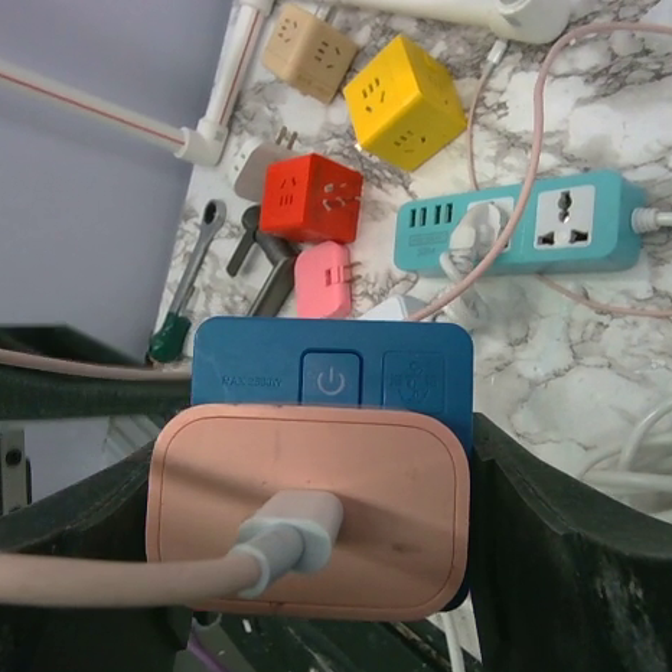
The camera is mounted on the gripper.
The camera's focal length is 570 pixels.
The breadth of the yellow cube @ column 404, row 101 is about 0.09 m.
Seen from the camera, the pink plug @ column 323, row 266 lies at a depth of 0.48 m.
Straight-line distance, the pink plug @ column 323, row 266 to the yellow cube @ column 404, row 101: 0.15 m.
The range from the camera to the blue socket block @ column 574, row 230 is 0.31 m.
